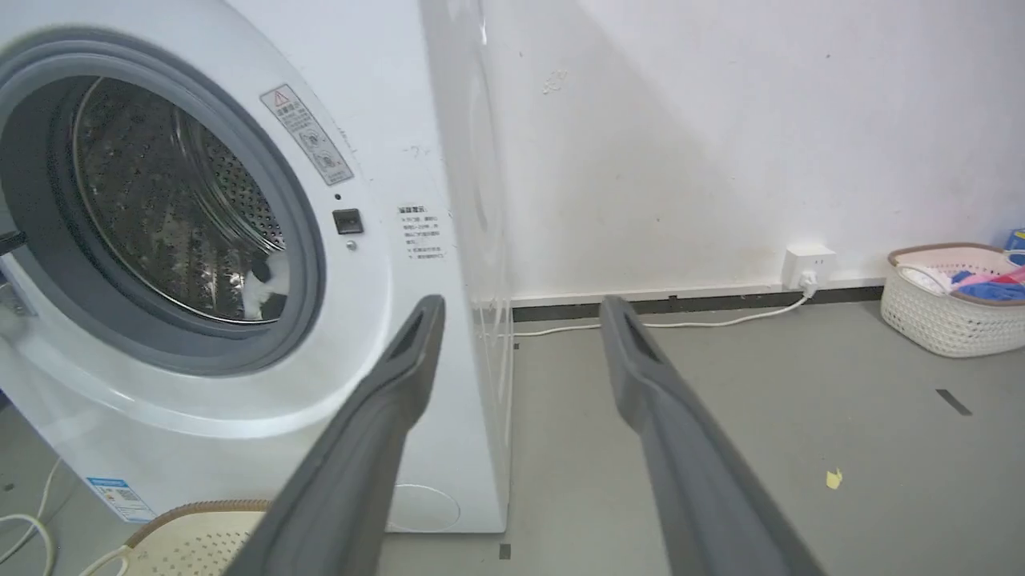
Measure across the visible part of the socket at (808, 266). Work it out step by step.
Actual span: about 10.8 cm
Endpoints: (783, 266), (834, 266)
Span in pixels = 834 - 783 = 51 px
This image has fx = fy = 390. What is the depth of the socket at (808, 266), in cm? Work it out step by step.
Distance = focal length * actual span / span in pixels = 390 * 10.8 / 51 = 82.6 cm
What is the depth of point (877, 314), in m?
0.883
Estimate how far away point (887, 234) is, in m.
0.849
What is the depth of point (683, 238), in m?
0.882
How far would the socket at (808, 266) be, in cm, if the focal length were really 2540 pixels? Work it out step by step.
Distance = focal length * actual span / span in pixels = 2540 * 10.8 / 51 = 537.9 cm
